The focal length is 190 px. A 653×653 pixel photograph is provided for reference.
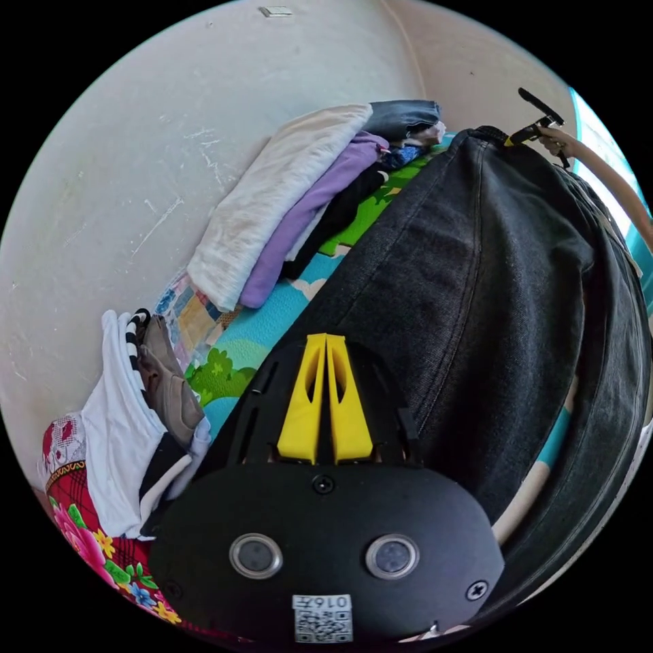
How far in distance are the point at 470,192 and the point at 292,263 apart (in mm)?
322

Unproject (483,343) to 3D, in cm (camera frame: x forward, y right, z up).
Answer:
(14.0, 14.1, -0.9)

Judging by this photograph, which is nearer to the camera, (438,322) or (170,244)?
(438,322)

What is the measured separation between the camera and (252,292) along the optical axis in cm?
25.3

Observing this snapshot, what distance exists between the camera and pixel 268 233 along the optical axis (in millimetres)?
231

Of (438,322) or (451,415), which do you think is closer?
(451,415)

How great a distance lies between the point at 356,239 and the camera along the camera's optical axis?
0.276 m

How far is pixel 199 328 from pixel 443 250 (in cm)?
42.1

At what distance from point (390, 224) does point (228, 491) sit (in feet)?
0.990

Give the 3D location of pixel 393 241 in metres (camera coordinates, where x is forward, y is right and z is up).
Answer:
(0.222, 0.084, 0.118)

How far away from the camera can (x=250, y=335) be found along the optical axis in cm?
26.6

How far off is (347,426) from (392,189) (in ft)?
1.363

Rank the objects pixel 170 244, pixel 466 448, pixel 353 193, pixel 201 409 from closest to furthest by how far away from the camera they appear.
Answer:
pixel 466 448, pixel 201 409, pixel 353 193, pixel 170 244

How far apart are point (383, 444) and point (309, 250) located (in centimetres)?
27.7

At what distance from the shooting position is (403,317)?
0.600 ft

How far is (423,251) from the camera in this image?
0.200 metres

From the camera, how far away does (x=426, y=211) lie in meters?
0.225

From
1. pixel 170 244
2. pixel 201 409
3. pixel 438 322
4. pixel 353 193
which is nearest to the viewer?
pixel 438 322

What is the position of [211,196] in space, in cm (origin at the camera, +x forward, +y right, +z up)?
(38.7, -31.9, 37.2)

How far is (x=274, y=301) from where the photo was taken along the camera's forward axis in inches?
10.92

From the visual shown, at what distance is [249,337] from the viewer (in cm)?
26.6

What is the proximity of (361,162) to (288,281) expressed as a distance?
0.246 m

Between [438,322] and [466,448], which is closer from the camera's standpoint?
[466,448]
